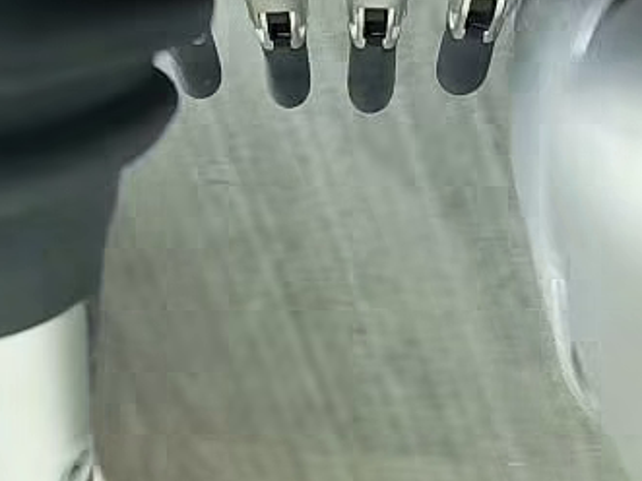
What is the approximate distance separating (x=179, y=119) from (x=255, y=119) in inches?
6.28

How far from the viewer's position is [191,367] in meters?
1.225

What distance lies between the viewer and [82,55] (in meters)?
0.056

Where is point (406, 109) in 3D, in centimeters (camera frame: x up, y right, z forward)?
(16.6, 10.8, 76.1)

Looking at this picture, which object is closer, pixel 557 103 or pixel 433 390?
pixel 557 103

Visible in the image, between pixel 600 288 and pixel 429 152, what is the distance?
636mm

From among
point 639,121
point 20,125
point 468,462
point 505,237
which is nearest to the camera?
point 20,125

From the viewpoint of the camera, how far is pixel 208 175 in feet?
3.273

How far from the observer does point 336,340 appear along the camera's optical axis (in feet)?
3.240

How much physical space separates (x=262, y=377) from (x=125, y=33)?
1.100 m

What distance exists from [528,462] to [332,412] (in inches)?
12.82

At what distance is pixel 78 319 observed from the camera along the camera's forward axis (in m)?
0.075

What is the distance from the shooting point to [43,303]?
0.067m

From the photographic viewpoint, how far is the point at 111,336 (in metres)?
1.346

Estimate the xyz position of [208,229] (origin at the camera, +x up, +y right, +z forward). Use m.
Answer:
(0.018, -0.195, 1.048)

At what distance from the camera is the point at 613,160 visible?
136mm

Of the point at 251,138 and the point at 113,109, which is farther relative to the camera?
the point at 251,138

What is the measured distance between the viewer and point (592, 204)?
14.1 centimetres

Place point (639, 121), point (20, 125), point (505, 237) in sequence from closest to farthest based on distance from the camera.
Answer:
point (20, 125) < point (639, 121) < point (505, 237)

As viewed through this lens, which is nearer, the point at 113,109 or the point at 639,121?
the point at 113,109

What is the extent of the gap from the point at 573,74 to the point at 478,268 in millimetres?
665

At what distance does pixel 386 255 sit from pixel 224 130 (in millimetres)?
321

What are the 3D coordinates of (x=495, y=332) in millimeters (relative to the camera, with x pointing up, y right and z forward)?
(-121, 229, 816)
